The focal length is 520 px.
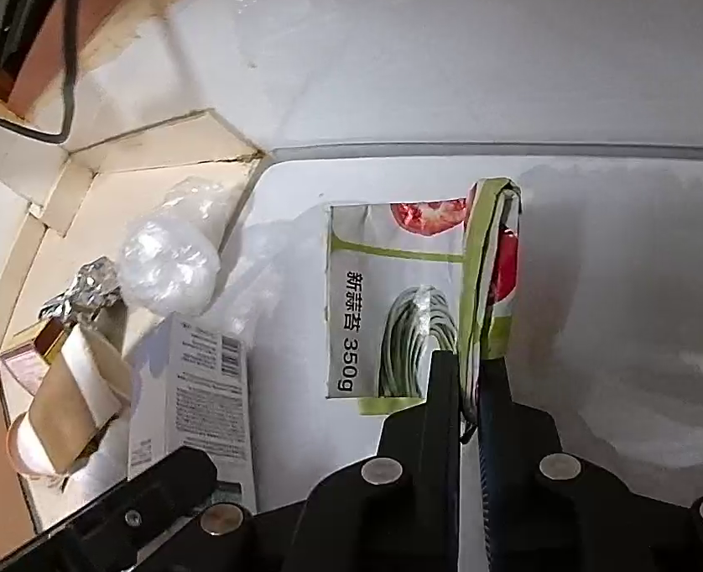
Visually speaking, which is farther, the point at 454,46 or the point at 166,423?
the point at 166,423

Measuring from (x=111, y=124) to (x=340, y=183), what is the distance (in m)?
0.240

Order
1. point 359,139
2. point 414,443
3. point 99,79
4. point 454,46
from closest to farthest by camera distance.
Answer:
point 414,443 < point 454,46 < point 359,139 < point 99,79

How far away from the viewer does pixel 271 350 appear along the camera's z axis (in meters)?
0.218

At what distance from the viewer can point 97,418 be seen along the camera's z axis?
22.6cm

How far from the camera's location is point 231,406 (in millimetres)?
199

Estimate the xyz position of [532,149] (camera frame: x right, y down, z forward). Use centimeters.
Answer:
(6.3, -4.8, 17.1)

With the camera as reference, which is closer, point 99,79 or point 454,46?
point 454,46

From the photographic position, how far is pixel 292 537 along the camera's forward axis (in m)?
0.072

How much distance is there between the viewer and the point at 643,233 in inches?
5.28

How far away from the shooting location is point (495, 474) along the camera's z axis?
0.080 m

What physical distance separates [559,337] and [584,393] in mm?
19

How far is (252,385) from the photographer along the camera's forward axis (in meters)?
0.217

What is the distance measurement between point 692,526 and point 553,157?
5.37 inches

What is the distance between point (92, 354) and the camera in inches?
9.03

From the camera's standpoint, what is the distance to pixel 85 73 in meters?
0.278

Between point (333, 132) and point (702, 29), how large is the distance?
163mm

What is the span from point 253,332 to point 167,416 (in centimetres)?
6.2

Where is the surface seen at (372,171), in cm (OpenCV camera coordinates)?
(0.9, -4.9, 22.2)

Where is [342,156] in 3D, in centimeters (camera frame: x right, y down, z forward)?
(-0.5, -6.1, 24.1)

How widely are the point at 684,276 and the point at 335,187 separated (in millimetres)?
156

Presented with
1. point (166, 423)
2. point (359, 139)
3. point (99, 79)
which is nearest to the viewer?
point (166, 423)

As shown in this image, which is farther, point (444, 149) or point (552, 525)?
point (444, 149)
